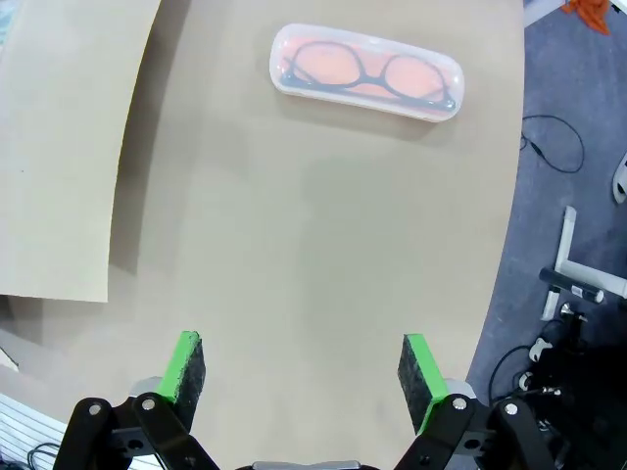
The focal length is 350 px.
Q: How far does the pale pink case at (364, 73) lie from the point of view of this shot?
Options: 0.12 meters | 0.27 meters | 0.06 meters
A: 0.27 meters
Q: How far does the spot at (345, 215) lie from the point of view of this shot?
Options: 0.06 meters | 0.18 meters | 0.30 meters | 0.11 meters
A: 0.30 meters
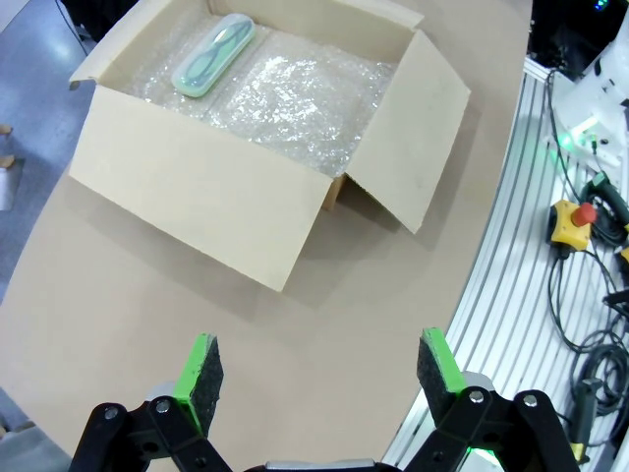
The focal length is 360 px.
Q: How far does the yellow stop button at (570, 221) lie from the point of view of this shot?
Options: 0.29 meters | 1.02 meters | 0.55 meters | 1.90 meters
A: 0.55 meters
Q: How far does the spot at (465, 207) lie from the point of view of this shot?
Options: 0.21 meters | 0.45 meters
A: 0.45 meters
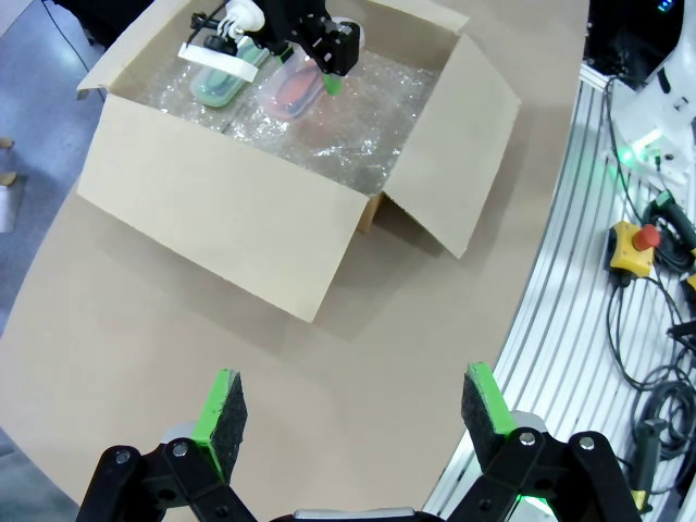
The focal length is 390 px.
Q: How far does the yellow stop button at (632, 245) lie from the point of view of this shot?
Options: 1.56 meters | 0.55 meters | 0.92 meters | 0.33 meters
A: 0.55 meters
Q: How far does the spot at (272, 359) lie from the point of view of this shot?
Options: 0.22 meters | 0.79 meters | 0.41 meters
A: 0.41 meters
